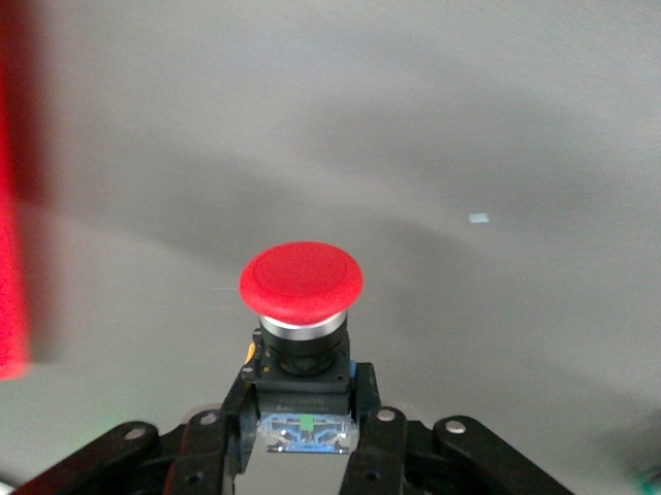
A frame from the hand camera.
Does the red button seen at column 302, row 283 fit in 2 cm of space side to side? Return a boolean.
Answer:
False
